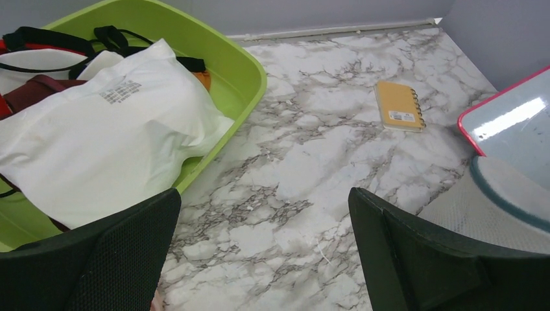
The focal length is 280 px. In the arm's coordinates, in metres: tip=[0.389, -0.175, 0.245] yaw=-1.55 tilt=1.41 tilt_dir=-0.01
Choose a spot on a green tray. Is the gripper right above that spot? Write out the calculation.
Green tray: pixel (144, 16)
Spot straight below the gripper: (229, 268)
Offset right in the picture ≈ -0.168 m
Offset up in the picture ≈ 0.356 m
Picture right, in the arm's axes = (cos(yaw), sin(yaw)) = (cos(-1.55), sin(-1.55)) = (0.021, -1.000)
Picture up, in the arm's axes = (-sin(yaw), cos(yaw)) = (1.000, 0.021)
Move = offset right · picture right + offset up · picture up = -0.168 · (0.021, -1.000) + 0.356 · (1.000, 0.021) = (0.352, 0.175) m
Target = tip + move = (0.389, -0.175) + (0.352, 0.175) = (0.741, 0.000) m
Distance to move = √(0.352² + 0.175²) = 0.393 m
Lined up (within 0.02 m)? 0.393 ≥ 0.02, so no
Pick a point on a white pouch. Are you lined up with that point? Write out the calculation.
White pouch: pixel (98, 145)
Spot straight below the gripper: (229, 268)
Offset right in the picture ≈ -0.153 m
Offset up in the picture ≈ 0.103 m
Picture right, in the arm's axes = (cos(yaw), sin(yaw)) = (cos(-1.55), sin(-1.55)) = (0.021, -1.000)
Picture up, in the arm's axes = (-sin(yaw), cos(yaw)) = (1.000, 0.021)
Move = offset right · picture right + offset up · picture up = -0.153 · (0.021, -1.000) + 0.103 · (1.000, 0.021) = (0.100, 0.155) m
Target = tip + move = (0.389, -0.175) + (0.100, 0.155) = (0.489, -0.020) m
Distance to move = √(0.100² + 0.155²) = 0.184 m
Lined up (within 0.02 m)? 0.184 ≥ 0.02, so no
